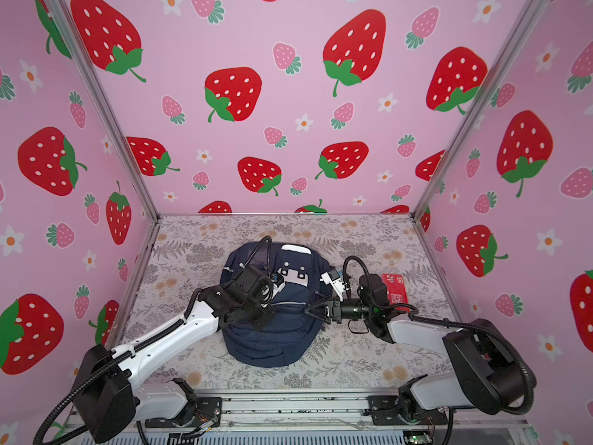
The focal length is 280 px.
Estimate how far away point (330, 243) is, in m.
1.150
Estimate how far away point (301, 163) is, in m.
1.091
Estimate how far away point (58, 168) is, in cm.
71.7
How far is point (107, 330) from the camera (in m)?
0.932
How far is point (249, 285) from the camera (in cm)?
61.3
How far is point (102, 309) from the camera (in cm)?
90.7
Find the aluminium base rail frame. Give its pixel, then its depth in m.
(327, 421), 0.744 m
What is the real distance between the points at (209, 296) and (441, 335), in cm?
44.9
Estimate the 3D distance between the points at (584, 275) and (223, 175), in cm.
108.4
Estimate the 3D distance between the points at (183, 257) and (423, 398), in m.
0.896
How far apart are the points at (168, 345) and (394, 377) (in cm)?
67.7
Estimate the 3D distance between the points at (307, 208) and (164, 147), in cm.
64.0
